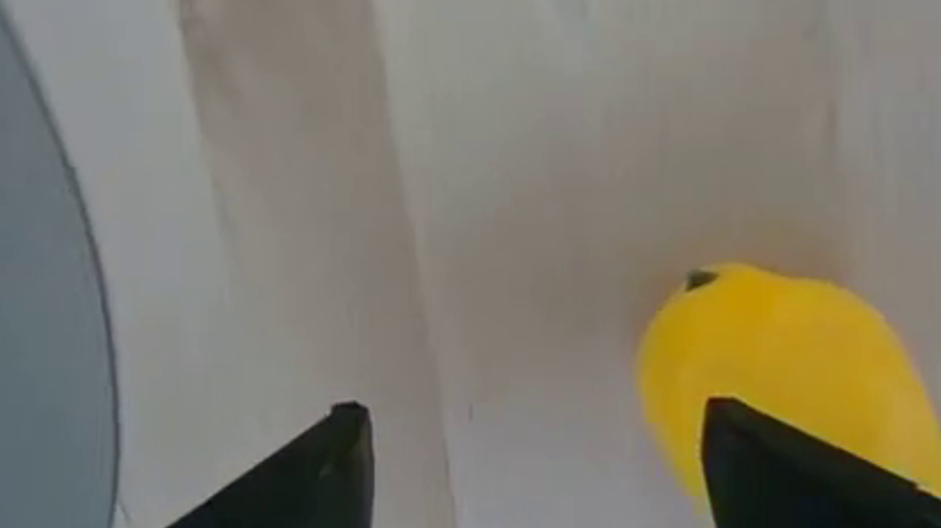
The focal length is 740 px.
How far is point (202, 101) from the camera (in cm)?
17.8
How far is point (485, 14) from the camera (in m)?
0.161
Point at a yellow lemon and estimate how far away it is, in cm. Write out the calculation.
Location: (793, 378)
Endpoints: (638, 385), (921, 383)
Span in the image = sqrt((921 - 638)^2 + (385 - 383)^2) = 283 px
Real span ≈ 5.4 cm
Depth = focal length * real span / span in the image = 740 * 5.4 / 283 = 14.1 cm
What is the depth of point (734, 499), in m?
0.096
